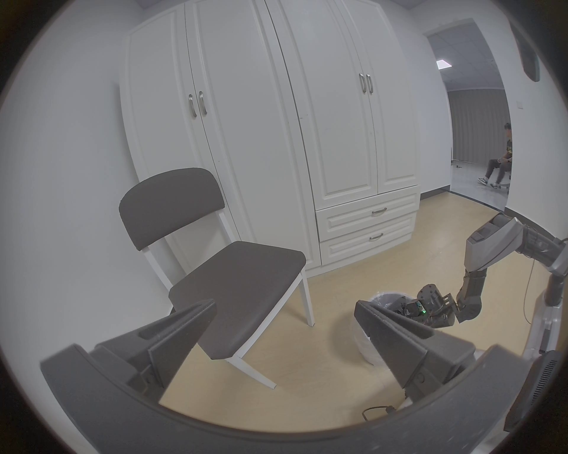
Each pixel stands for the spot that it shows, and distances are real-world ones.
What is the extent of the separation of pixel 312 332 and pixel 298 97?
1060 mm

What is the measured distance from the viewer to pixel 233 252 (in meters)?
0.585

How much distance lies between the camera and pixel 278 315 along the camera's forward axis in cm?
75.9

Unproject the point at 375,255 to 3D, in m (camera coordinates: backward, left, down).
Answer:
(-0.981, -0.653, 0.199)

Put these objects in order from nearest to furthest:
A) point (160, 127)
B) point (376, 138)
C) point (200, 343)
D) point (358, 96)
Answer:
point (200, 343), point (160, 127), point (358, 96), point (376, 138)

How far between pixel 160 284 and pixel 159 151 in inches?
30.38

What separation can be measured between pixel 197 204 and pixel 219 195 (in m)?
0.108

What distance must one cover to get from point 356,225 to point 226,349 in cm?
83.7

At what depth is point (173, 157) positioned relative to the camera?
1.792 ft

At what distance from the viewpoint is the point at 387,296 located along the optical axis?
1.519 feet

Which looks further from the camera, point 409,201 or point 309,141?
point 409,201

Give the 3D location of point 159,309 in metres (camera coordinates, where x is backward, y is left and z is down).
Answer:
(-0.680, 0.728, 0.483)

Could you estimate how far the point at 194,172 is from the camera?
52.3 cm

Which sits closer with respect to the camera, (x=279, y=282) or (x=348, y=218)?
(x=279, y=282)

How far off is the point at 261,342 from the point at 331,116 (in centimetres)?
111.1

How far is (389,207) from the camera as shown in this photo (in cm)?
82.1

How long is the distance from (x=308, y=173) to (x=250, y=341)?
2.207ft

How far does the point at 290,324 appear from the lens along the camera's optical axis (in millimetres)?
692

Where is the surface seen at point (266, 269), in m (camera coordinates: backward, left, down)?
(-0.455, 0.052, 0.127)

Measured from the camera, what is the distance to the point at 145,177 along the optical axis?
0.549 m

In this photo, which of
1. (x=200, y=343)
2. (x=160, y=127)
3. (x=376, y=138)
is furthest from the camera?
(x=376, y=138)

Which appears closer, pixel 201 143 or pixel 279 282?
pixel 279 282

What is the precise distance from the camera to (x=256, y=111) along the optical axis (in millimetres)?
537
